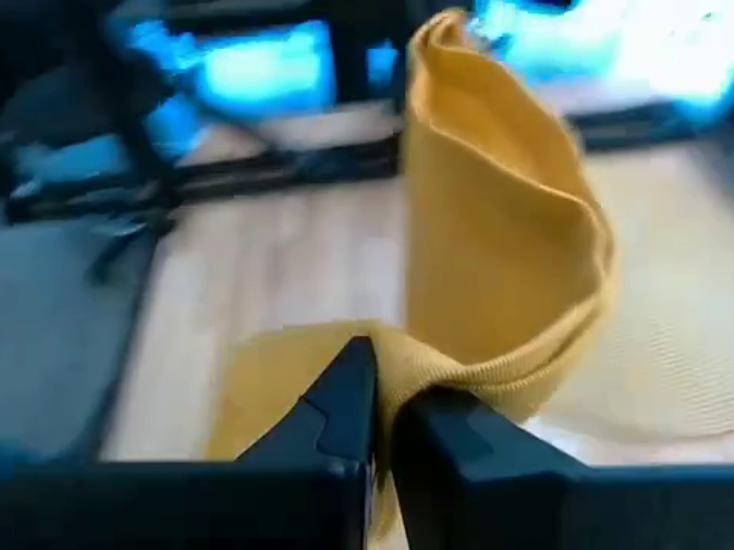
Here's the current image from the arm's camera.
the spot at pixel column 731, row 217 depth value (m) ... 0.611
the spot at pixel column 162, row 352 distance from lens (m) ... 0.557
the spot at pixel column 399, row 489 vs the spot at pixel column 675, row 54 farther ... spot at pixel column 675, row 54
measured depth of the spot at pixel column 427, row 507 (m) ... 0.071
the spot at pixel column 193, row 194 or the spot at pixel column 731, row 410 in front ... spot at pixel column 731, row 410
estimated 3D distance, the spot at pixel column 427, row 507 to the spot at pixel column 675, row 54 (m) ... 0.937
